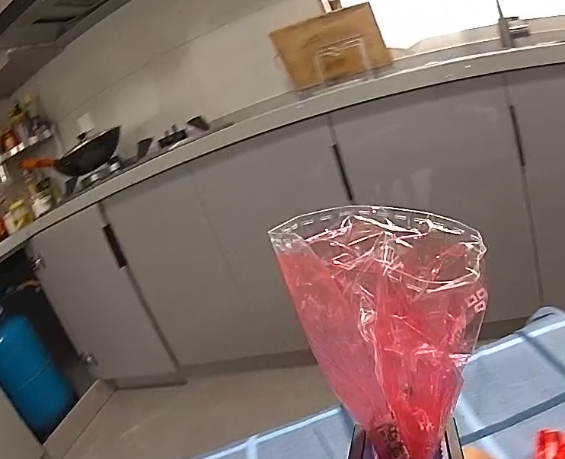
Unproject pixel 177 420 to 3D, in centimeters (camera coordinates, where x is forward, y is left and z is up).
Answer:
(147.5, 38.1, -61.8)

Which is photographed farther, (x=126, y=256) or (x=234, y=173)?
(x=126, y=256)

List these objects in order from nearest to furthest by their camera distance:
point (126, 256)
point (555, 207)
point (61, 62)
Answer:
1. point (555, 207)
2. point (126, 256)
3. point (61, 62)

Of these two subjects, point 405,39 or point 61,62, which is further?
point 61,62

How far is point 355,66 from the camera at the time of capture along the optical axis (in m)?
1.465

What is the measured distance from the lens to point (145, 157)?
1.507 m

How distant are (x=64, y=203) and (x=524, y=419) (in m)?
1.575

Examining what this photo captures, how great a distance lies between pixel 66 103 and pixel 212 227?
130.3 cm

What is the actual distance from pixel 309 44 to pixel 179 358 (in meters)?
1.163

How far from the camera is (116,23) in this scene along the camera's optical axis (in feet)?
6.110

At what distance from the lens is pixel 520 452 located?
308mm

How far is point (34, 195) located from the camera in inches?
74.91

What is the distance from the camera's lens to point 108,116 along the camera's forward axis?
2.027 m

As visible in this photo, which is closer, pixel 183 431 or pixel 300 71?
pixel 183 431

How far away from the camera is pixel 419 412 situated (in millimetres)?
84

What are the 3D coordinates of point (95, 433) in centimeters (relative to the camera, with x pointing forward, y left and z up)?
(161.0, 76.8, -73.2)

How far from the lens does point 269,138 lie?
1.204 m

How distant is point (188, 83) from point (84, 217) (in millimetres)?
680

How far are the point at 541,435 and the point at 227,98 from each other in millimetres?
1699

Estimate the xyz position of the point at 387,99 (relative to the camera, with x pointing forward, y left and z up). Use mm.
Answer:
(1065, -233, 313)

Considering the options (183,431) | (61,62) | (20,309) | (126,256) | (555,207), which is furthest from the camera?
(61,62)

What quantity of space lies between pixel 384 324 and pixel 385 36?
161.6 cm

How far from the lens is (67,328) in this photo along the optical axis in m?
1.778
